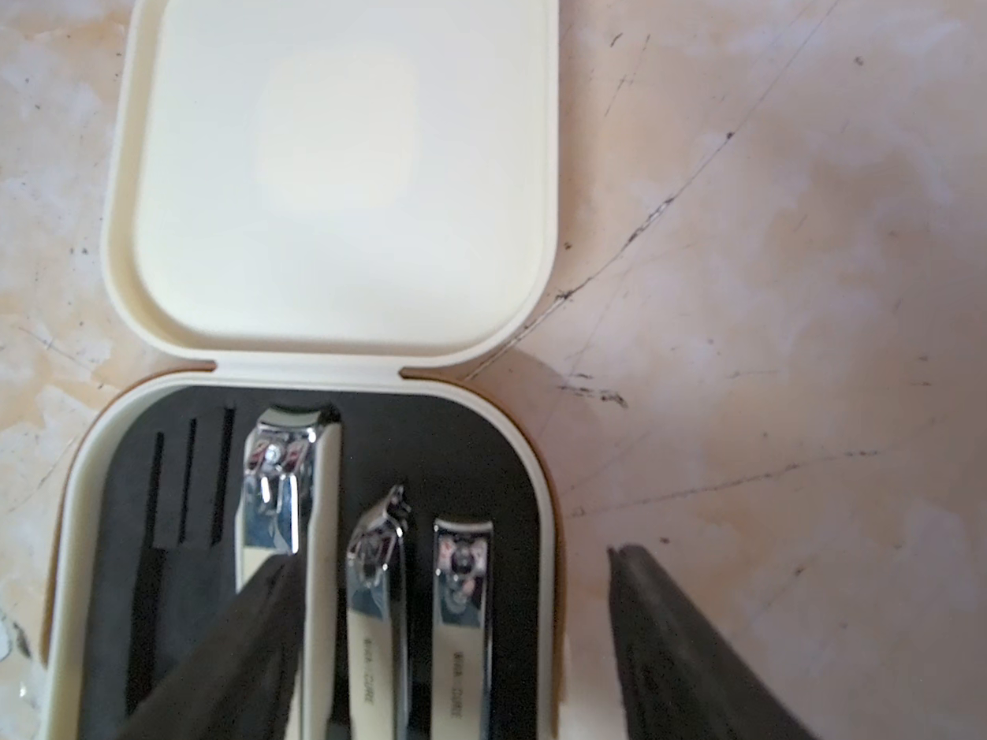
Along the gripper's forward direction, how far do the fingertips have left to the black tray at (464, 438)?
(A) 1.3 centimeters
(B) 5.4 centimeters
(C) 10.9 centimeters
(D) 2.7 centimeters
(D)

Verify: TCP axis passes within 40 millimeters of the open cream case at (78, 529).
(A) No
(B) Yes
(A)

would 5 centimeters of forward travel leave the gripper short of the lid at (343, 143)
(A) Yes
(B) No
(A)

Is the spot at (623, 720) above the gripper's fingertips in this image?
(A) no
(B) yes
(A)

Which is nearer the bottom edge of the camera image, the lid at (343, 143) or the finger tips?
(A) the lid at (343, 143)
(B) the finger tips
(B)

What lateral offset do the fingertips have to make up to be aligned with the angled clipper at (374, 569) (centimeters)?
1.5 centimeters to the left

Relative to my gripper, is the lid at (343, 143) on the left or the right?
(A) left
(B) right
(A)

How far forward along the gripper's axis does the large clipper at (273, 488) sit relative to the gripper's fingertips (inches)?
0.7 inches

